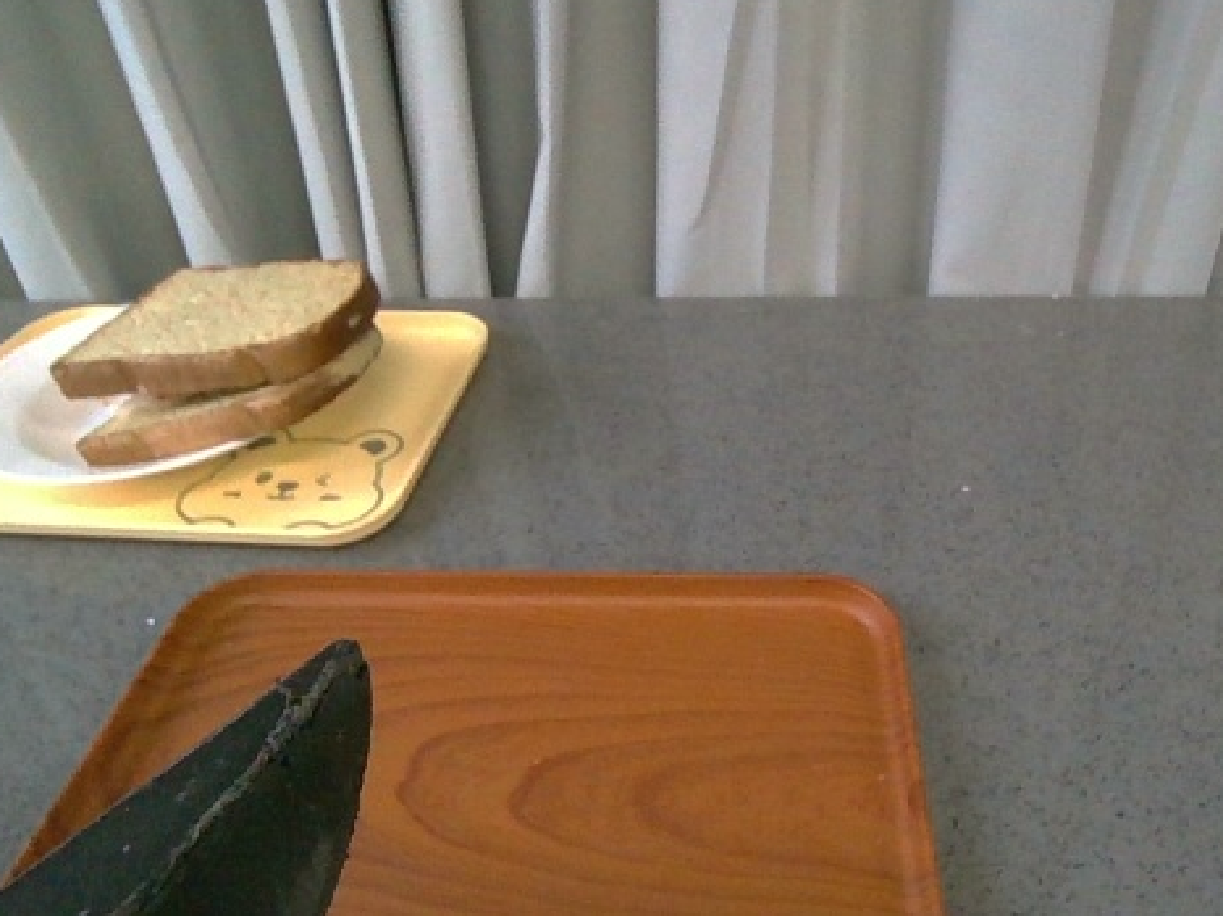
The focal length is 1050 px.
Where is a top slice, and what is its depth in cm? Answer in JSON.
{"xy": [219, 329], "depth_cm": 52.6}
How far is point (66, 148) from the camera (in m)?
0.698
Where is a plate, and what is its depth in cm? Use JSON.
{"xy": [14, 426], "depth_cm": 56.9}
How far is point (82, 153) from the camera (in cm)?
70.6
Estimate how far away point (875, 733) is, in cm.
39.9
